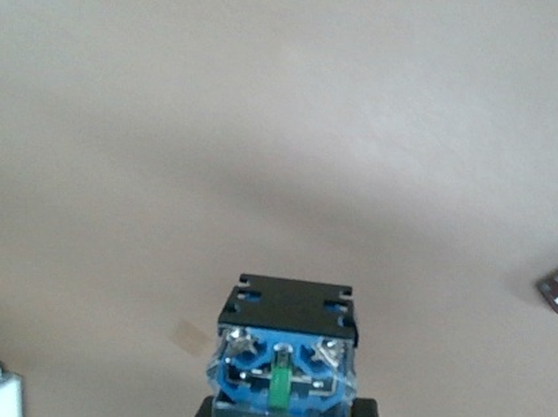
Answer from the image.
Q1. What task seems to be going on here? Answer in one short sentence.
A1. The gripper seems to be holding or handling a small electrical-looking part.

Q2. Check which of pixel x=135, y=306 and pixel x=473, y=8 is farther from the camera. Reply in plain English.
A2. My answer is pixel x=135, y=306.

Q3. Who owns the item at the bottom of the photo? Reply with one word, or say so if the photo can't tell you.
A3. Unknown

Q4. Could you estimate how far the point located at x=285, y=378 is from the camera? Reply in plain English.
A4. Estimated at 0.124 m.

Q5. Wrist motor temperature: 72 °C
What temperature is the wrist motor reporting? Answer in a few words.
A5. 72 °C

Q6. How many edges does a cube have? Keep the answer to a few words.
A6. Twelve edges

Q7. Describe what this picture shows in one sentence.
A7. A small black and blue component with a clear casing and a green part sits at the bottom of the view, above a plain pale surface with other objects partly visible at the left and right edges.

